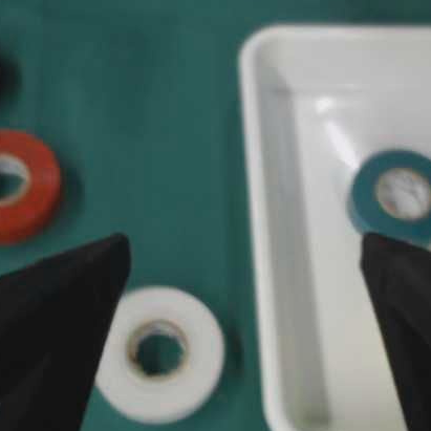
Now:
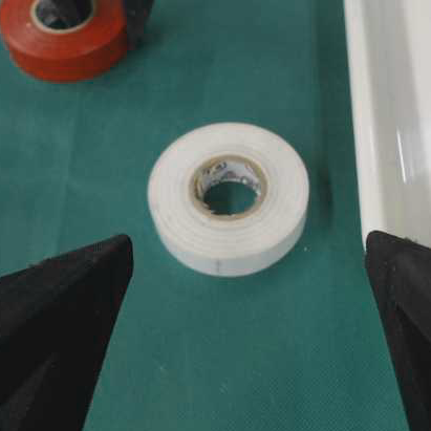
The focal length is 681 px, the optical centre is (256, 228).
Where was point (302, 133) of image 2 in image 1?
[217, 287]
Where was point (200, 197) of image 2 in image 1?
[135, 359]
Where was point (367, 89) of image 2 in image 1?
[269, 269]
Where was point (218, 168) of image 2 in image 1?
[149, 331]
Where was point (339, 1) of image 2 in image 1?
[246, 157]
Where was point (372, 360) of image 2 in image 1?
out of view
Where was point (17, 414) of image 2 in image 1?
on the gripper
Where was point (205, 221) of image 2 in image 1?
[138, 382]
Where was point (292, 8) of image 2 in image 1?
[207, 164]
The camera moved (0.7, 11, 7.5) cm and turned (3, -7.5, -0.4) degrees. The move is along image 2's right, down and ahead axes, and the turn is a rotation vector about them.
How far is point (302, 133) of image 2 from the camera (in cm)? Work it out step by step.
Match in image 1: (217, 287)
Lens distortion: small
With the camera's turn undone = (217, 287) rotated by (-3, 7.5, 0.4) degrees = (306, 323)
Disparity in y = 323 - 133 = 190 px
Pixels from centre = 323 - 228 = 95 px
Depth = (focal length * move down - pixels from centre * move ahead) / disparity = (681 * 11 - 95 * 7.5) / 190 = (7491 - 712.5) / 190 = 6778.5 / 190 = 35.7 cm
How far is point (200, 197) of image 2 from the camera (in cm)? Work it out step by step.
Match in image 1: (135, 359)
Lens distortion: small
With the camera's turn undone = (135, 359) rotated by (-3, 7.5, 0.4) degrees = (224, 394)
Disparity in y = 394 - 197 = 197 px
Pixels from centre = 394 - 228 = 166 px
Depth = (focal length * move down - pixels from centre * move ahead) / disparity = (681 * 11 - 166 * 7.5) / 197 = (7491 - 1245) / 197 = 6246 / 197 = 31.7 cm
